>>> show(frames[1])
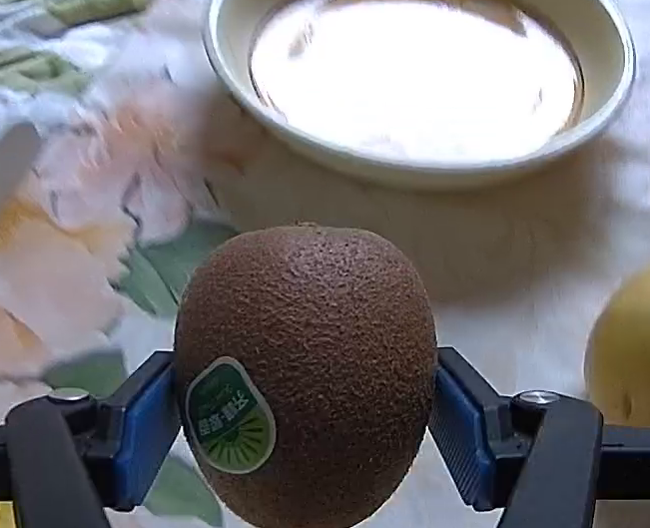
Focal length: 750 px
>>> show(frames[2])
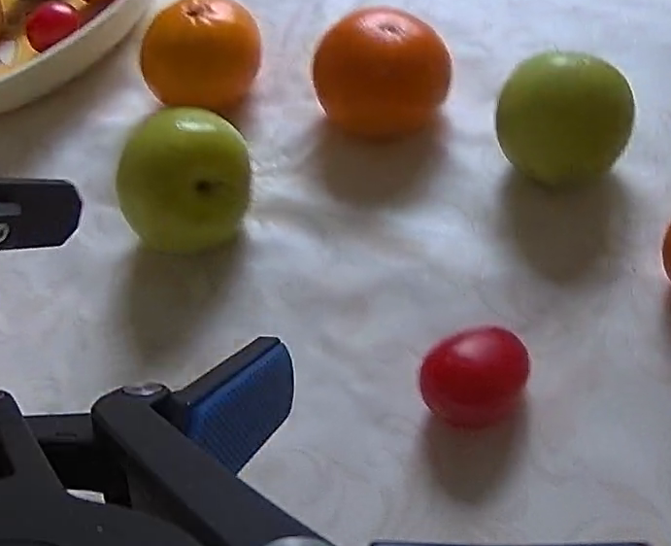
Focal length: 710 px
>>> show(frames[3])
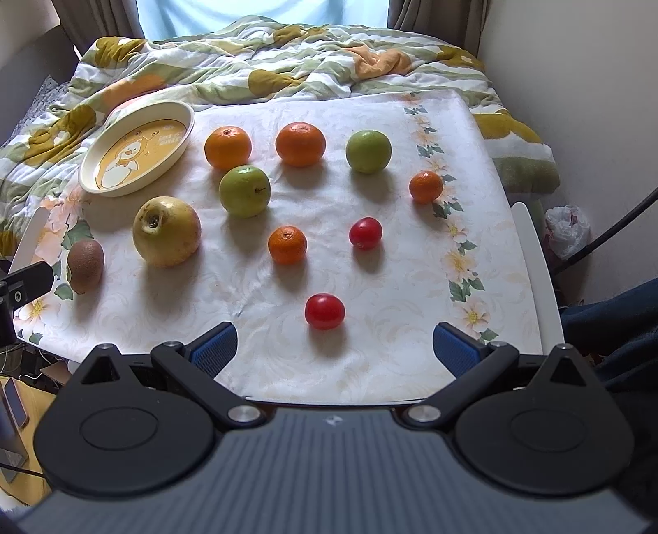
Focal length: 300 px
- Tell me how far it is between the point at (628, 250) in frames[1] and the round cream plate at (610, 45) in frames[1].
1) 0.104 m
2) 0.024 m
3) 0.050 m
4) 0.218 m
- 1) 0.104 m
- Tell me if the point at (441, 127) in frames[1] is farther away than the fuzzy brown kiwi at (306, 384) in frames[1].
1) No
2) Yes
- 2) Yes
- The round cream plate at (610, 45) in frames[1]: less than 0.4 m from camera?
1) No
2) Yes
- 2) Yes
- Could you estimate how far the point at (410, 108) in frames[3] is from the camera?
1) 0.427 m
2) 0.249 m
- 1) 0.427 m
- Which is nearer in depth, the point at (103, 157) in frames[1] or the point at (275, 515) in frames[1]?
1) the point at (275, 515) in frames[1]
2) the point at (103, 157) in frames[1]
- 1) the point at (275, 515) in frames[1]
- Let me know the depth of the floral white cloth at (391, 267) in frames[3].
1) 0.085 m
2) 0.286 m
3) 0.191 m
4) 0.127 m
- 2) 0.286 m
